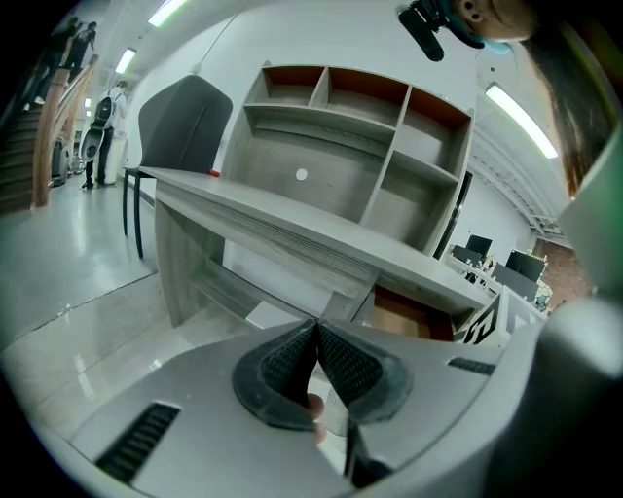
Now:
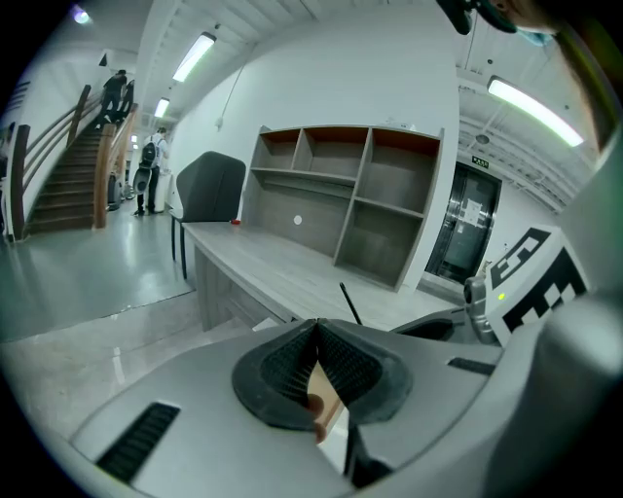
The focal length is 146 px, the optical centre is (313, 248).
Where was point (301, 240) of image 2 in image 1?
[303, 199]
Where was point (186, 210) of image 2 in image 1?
[147, 152]
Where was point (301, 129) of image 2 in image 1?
[325, 68]
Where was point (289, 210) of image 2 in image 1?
[290, 162]
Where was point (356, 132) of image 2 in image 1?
[392, 86]
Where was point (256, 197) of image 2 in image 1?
[244, 145]
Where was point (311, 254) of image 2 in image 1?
[327, 214]
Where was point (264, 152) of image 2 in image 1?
[262, 91]
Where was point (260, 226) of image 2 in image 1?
[244, 181]
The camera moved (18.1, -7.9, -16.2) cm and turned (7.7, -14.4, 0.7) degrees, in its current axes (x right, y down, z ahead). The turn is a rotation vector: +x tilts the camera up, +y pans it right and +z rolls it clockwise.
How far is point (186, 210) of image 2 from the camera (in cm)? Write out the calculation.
Same point in image 1: (147, 152)
Lens distortion: too large to triangulate
Depth ≈ 62.8 cm
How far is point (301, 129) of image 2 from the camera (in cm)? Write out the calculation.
Same point in image 1: (325, 68)
Lens distortion: too large to triangulate
Depth ≈ 54.5 cm
